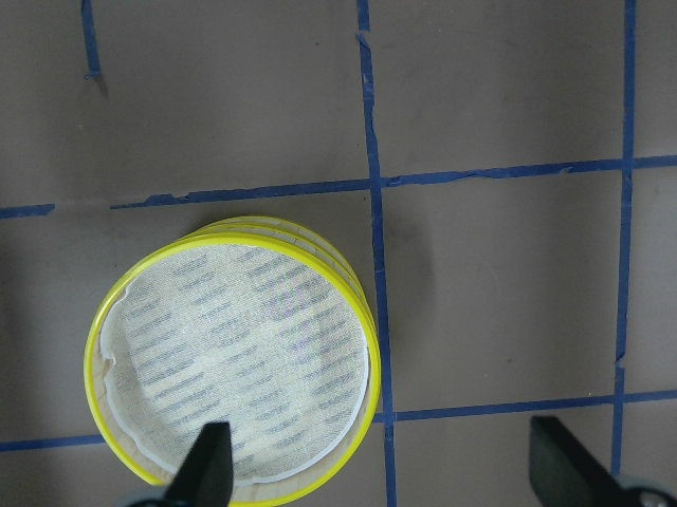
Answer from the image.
<question>What's the distance from my viewpoint to point (x=410, y=276)? Report lengths in inches. Roughly is fine. Leave out the unit.</question>
<answer>19</answer>
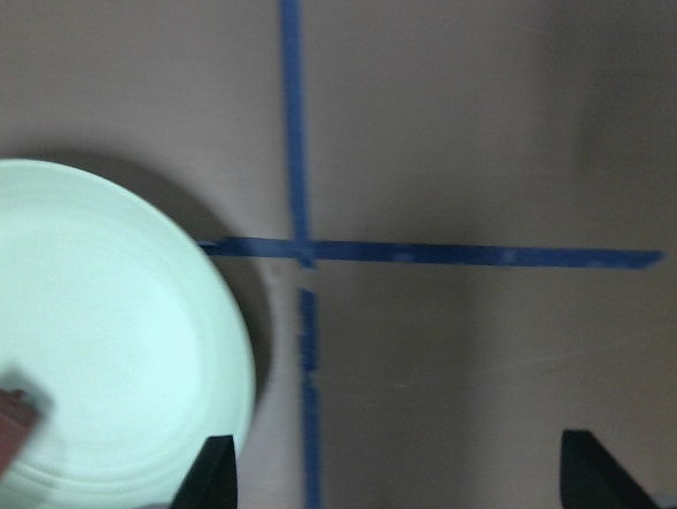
<question>What's the distance from my viewpoint to point (x=109, y=264)? Report lengths in inches. Roughly is fine. Leave out the unit.</question>
<answer>11</answer>
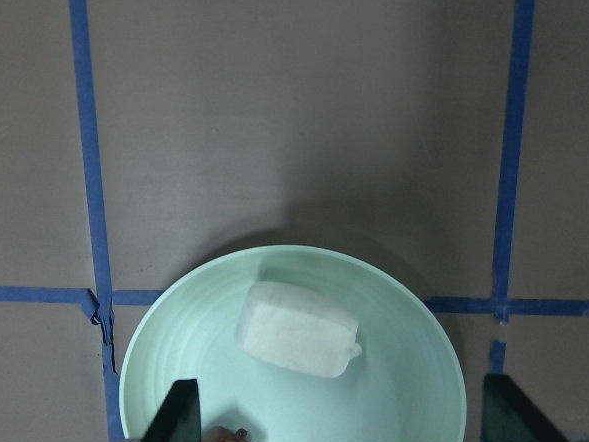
<question>What's the distance from my viewpoint to point (x=28, y=9)? Report lengths in inches. Roughly is fine. Leave out the unit.</question>
<answer>10</answer>
